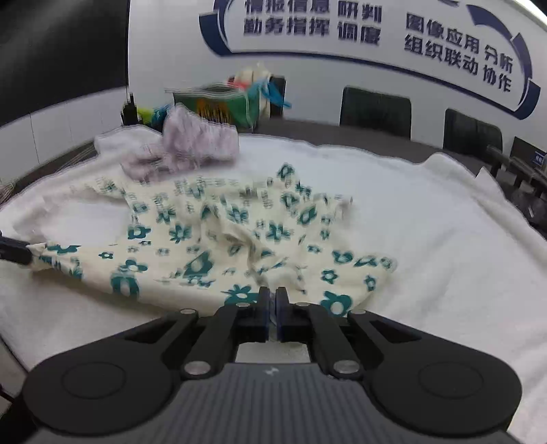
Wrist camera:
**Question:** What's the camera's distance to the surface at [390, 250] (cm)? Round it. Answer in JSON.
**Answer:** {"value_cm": 29}

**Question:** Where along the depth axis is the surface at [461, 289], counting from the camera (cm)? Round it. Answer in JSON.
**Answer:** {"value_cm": 23}

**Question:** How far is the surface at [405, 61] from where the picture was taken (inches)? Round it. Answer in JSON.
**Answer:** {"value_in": 72}

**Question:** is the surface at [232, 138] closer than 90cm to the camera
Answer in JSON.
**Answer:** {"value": true}

